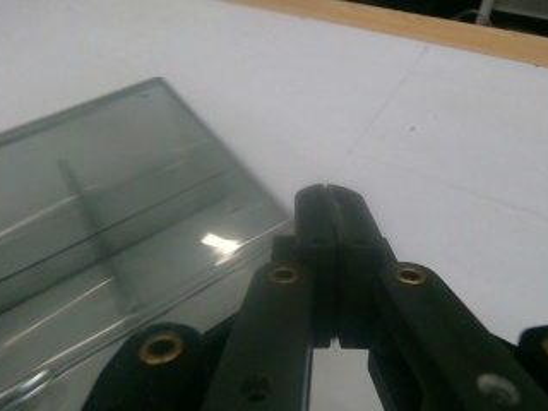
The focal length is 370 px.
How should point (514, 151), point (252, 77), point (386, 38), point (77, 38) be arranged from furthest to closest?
point (77, 38), point (386, 38), point (252, 77), point (514, 151)

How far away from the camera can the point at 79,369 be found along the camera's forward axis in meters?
0.147

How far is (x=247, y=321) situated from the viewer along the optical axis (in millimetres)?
61

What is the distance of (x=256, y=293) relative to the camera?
6.8 cm

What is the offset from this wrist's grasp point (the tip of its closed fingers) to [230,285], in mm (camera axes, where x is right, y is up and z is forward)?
(-34, -29, 54)

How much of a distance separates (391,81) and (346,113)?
0.052m

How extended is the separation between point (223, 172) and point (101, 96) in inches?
5.23

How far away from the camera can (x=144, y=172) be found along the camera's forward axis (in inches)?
8.68

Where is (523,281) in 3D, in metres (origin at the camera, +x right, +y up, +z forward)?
(0.106, -0.032, 0.151)

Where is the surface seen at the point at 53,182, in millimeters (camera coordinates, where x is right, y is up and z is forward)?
(-126, 13, 221)

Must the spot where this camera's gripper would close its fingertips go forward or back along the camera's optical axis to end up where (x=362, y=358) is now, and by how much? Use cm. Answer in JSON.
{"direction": "forward", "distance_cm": 2.7}

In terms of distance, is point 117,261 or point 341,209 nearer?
point 341,209

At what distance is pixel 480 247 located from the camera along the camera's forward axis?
165 millimetres

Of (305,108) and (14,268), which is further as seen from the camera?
(305,108)

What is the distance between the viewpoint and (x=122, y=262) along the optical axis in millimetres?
179

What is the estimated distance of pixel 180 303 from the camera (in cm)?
16.1

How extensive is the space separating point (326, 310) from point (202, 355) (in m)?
0.031

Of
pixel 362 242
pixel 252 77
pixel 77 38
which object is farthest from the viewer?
pixel 77 38

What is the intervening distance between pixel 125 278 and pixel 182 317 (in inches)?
1.40

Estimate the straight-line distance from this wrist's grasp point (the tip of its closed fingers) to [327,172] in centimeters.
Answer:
10.0

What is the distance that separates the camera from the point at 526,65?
0.261 m

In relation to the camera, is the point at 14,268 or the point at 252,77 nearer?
the point at 14,268

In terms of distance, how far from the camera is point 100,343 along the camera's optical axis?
15.3 centimetres

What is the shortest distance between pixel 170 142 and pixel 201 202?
5.9 cm

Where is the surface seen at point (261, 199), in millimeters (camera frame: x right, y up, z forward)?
(-6, 3, 198)

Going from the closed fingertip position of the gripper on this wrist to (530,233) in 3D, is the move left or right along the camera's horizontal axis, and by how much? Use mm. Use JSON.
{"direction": "right", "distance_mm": 105}

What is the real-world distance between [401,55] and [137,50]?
223 millimetres
